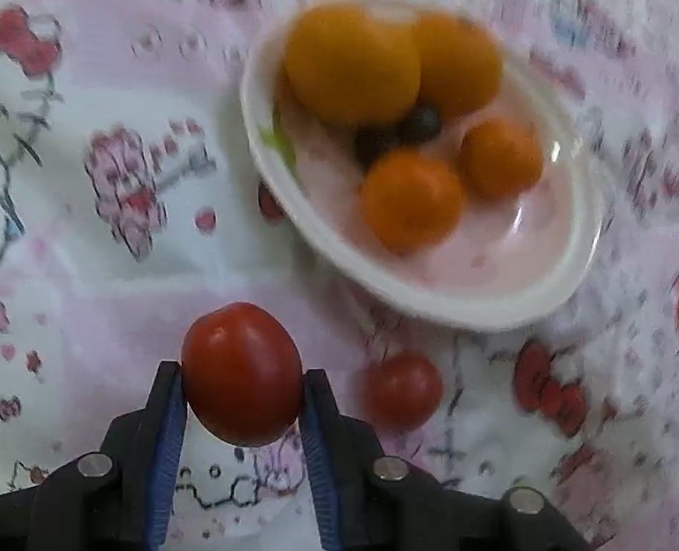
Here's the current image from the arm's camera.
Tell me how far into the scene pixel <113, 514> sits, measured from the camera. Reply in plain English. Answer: Its depth is about 6.5 cm.
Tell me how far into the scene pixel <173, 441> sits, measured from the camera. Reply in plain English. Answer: Its depth is about 9.6 cm.
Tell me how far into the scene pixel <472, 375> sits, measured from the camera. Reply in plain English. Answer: Its depth is about 20.5 cm.
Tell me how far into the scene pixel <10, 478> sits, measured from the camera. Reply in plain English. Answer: Its depth is about 11.8 cm.
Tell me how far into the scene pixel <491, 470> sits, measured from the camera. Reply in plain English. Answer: Its depth is about 19.3 cm.
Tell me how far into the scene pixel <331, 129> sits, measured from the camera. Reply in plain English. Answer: Its depth is about 21.2 cm.
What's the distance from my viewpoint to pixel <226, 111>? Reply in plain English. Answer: Depth: 18.7 cm.
